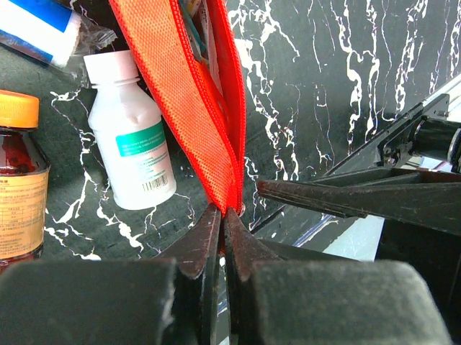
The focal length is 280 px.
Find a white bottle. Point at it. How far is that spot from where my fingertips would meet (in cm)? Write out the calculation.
Where the fingertips would meet: at (221, 210), depth ≈ 14.9 cm
White bottle: at (133, 140), depth ≈ 17.3 cm
Ahead = object depth - fingertip depth = 17.3 - 14.9 = 2.4 cm
Right of the fingertips ≈ -5.4 cm
Down from the fingertips ≈ -4.0 cm
Straight-line distance = sqrt(ahead^2 + right^2 + down^2) = sqrt(2.4^2 + (-5.4)^2 + (-4.0)^2) = 7.1 cm
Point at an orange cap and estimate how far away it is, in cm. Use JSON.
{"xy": [18, 110], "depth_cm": 14.5}
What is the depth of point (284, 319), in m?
0.029
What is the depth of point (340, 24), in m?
0.301
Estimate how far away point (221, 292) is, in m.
0.328
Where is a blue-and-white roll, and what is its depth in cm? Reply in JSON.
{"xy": [39, 29], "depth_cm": 14.3}
